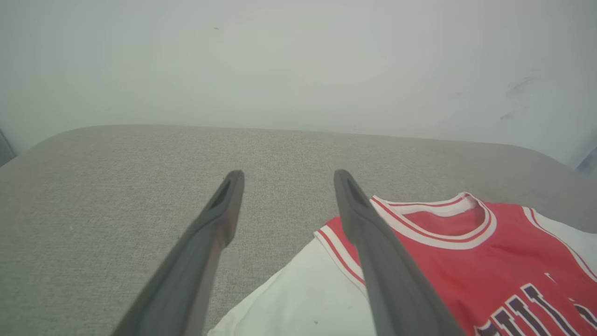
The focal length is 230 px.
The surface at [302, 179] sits 0.313 m from the camera.
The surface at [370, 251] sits 0.066 m from the camera.
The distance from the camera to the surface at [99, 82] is 0.525 m.
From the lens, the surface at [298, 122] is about 0.622 m away.
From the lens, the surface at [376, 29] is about 0.516 m away.
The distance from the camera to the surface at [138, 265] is 0.196 m.
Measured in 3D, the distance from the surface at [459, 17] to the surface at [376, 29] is 0.203 m.
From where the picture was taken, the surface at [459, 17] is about 0.516 m away.
